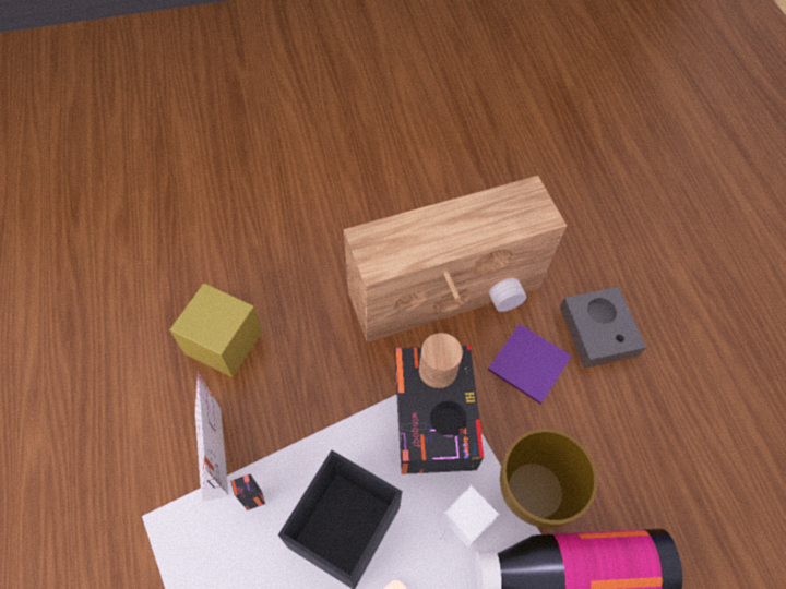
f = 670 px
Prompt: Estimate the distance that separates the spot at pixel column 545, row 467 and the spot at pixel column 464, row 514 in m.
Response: 0.087

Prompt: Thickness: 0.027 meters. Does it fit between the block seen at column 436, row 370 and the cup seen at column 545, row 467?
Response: No.

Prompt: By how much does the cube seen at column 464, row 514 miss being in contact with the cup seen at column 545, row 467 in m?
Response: 0.009

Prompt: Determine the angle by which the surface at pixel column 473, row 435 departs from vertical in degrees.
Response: 90

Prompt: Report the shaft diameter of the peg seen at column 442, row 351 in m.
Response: 0.031

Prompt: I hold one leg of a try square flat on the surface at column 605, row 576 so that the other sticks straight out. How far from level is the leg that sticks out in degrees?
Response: 69

